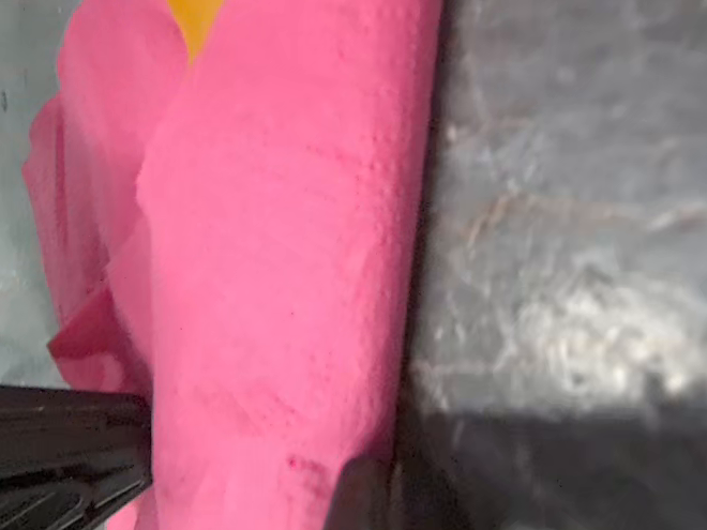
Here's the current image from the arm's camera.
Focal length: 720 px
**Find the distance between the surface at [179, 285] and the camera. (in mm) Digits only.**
119

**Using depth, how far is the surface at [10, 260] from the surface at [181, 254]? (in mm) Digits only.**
178

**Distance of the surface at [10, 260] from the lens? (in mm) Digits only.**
266

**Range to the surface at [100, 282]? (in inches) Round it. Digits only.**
7

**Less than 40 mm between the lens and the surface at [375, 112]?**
nope

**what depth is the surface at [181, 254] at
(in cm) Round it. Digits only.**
12

